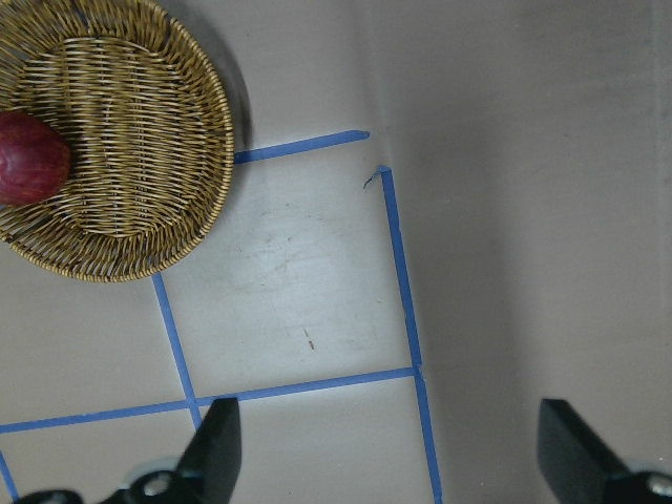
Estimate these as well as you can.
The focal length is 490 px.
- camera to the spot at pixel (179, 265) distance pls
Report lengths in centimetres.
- 47.1 centimeters
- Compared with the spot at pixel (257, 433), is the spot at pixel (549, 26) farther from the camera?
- no
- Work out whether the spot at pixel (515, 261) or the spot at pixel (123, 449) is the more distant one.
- the spot at pixel (123, 449)
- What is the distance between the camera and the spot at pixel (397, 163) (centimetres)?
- 43.9 centimeters
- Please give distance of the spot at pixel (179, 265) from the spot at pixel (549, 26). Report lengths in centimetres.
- 39.0 centimeters
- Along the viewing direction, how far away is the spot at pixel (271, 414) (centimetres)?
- 50.3 centimeters
